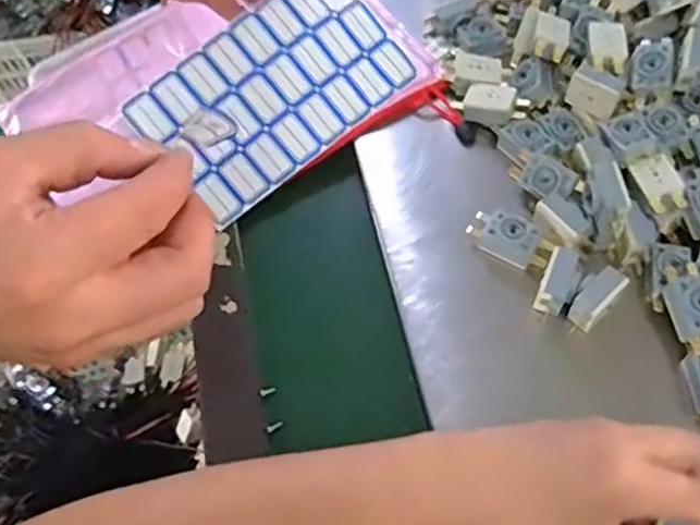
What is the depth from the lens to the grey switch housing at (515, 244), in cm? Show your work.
Edge pixels: (472, 220), (549, 256)
Actual span across the view ~ 5.8 cm
Span in the image = sqrt((549 - 472)**2 + (256 - 220)**2) = 85 px
Focal length ~ 660 px
Distance from the camera = focal length * actual span / span in the image = 660 * 5.8 / 85 = 45.0 cm
